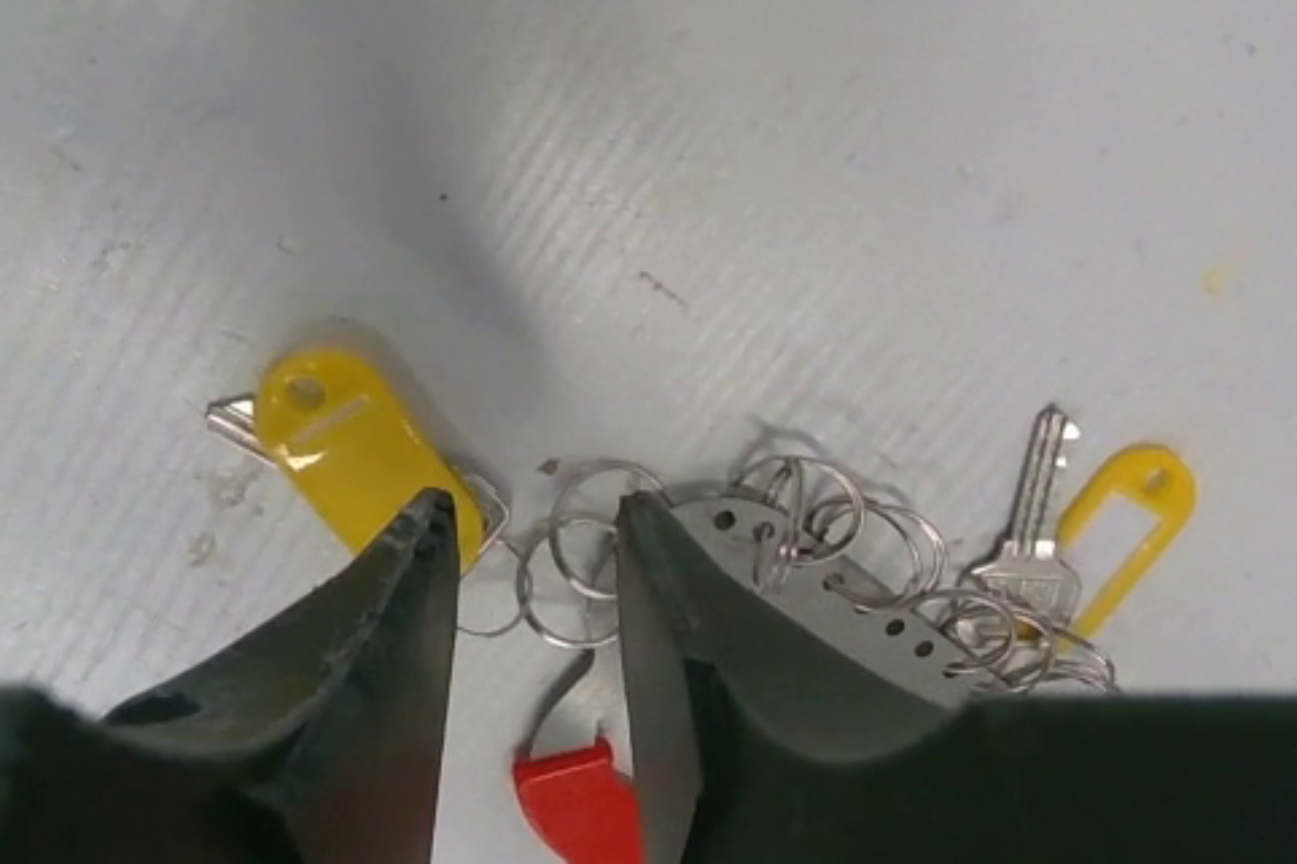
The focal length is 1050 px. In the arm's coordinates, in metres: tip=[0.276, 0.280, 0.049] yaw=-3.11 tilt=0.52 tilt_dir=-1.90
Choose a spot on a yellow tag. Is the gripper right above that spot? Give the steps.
Yellow tag: pixel (332, 421)
Spot straight below the gripper: (503, 422)
Offset right in the image ≈ -0.028 m
Offset up in the image ≈ 0.005 m
Image right, in the arm's axes = (cos(yaw), sin(yaw)) = (cos(-3.11), sin(-3.11)) = (-1.000, -0.032)
Image up, in the arm's axes = (-sin(yaw), cos(yaw)) = (0.032, -1.000)
Move = offset right * image right + offset up * image up = -0.028 * (-1.000, -0.032) + 0.005 * (0.032, -1.000) = (0.028, -0.004) m
Goal = tip + move = (0.276, 0.280) + (0.028, -0.004) = (0.304, 0.276) m
Distance to move = sqrt(0.028^2 + (-0.004)^2) = 0.028 m
Lined up (within 0.02 m)? 0.028 >= 0.02, so no
